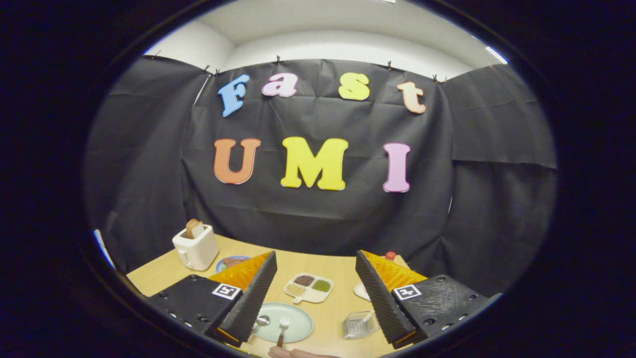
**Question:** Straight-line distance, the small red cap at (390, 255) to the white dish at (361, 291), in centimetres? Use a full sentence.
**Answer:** A string stretched from the small red cap at (390, 255) to the white dish at (361, 291) would measure 21.7 cm.

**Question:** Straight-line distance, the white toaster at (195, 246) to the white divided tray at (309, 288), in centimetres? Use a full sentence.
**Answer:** A string stretched from the white toaster at (195, 246) to the white divided tray at (309, 288) would measure 44.5 cm.

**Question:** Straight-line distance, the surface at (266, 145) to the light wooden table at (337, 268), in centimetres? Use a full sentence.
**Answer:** A string stretched from the surface at (266, 145) to the light wooden table at (337, 268) would measure 80.1 cm.

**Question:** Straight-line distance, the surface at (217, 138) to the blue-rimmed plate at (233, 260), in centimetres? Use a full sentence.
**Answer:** A string stretched from the surface at (217, 138) to the blue-rimmed plate at (233, 260) would measure 79.6 cm.

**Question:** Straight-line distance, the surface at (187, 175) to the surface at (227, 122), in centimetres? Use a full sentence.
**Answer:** A string stretched from the surface at (187, 175) to the surface at (227, 122) would measure 48.1 cm.

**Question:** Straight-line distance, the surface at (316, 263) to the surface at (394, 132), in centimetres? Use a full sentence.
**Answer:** A string stretched from the surface at (316, 263) to the surface at (394, 132) would measure 89.4 cm.

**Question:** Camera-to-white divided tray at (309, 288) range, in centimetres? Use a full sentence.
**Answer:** The range from the camera to the white divided tray at (309, 288) is 44.9 cm.

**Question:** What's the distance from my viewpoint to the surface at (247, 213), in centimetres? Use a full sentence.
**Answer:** Measured from the camera, the surface at (247, 213) is 83.5 cm away.

